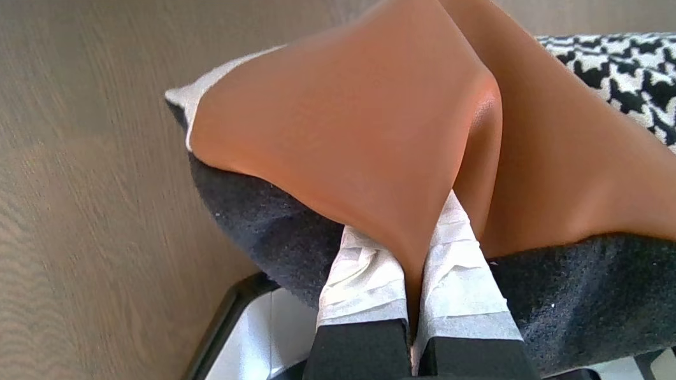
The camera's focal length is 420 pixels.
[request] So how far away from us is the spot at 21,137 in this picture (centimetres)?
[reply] 58.3 centimetres.
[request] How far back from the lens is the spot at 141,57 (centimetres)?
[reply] 65.2 centimetres.
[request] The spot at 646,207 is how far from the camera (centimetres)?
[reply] 11.7 centimetres.
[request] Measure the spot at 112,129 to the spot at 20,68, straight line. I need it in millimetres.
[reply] 129 millimetres.
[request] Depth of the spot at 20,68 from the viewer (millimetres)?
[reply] 583 millimetres.
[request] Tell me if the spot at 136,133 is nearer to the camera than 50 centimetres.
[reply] No.
